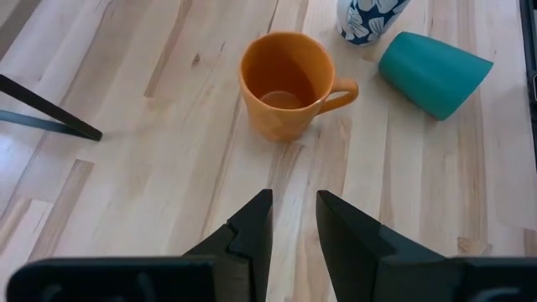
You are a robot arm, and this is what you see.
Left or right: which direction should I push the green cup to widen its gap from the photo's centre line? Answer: right
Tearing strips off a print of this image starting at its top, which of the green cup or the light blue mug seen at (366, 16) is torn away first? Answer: the light blue mug
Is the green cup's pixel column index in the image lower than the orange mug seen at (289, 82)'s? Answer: no
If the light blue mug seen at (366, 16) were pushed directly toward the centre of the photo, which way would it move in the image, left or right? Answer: left
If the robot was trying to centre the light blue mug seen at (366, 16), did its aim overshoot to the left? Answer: yes
